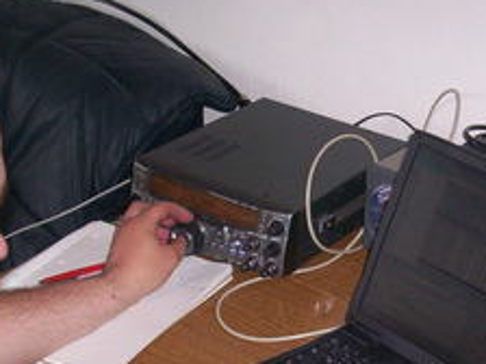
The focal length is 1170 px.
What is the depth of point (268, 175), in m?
1.767
